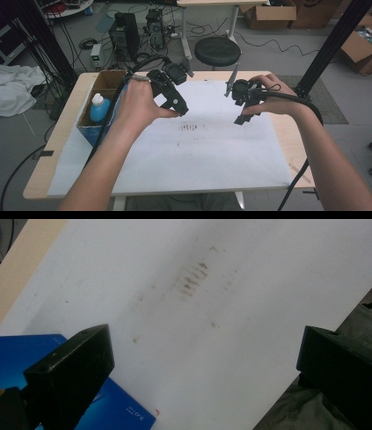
Estimate, in the real 3D scene, the distance from the point at x=334, y=322 to the point at x=150, y=267. Roughly is fine. Reply in plain English.
Approximately 322 mm.

What's the z-distance of the blue box at pixel x=118, y=405 from the camera? Roughly is fine. Reply in plain English.
The depth is 303 mm.

does the point at x=164, y=267 sit further than 200 mm away from the lens
Yes.

How far does the camera sit from the point at x=271, y=418? Roughly is fine. Reply in plain English.
It's roughly 407 mm from the lens.

